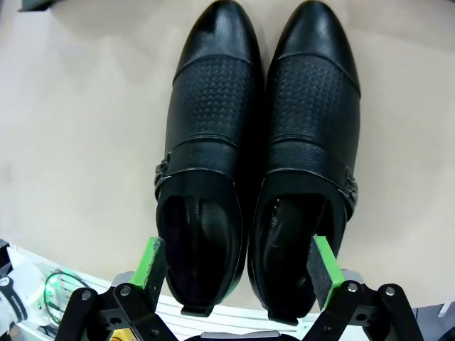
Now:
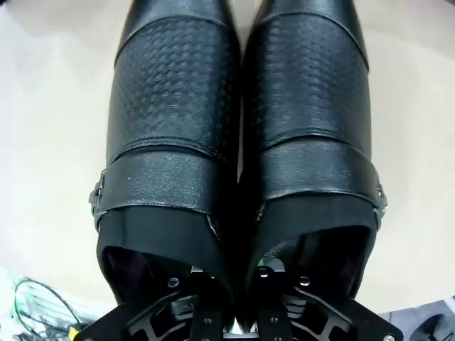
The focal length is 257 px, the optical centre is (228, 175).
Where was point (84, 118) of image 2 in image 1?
[134, 116]
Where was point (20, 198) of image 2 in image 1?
[65, 190]
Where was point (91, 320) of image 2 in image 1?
hidden
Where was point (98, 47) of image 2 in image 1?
[147, 52]
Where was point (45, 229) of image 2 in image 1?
[88, 219]
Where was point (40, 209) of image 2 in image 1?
[84, 200]
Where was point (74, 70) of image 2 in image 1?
[124, 72]
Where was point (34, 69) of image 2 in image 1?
[83, 69]
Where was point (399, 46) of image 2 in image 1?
[422, 54]
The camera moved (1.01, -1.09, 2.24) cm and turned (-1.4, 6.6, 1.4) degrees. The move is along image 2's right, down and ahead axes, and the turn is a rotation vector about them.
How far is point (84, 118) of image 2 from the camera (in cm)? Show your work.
In image 1: (134, 116)
Lens distortion: too large to triangulate
Depth by eye ≈ 22.5 cm
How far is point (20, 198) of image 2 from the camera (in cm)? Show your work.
In image 1: (65, 190)
Lens distortion: too large to triangulate
Depth by eye ≈ 25.2 cm
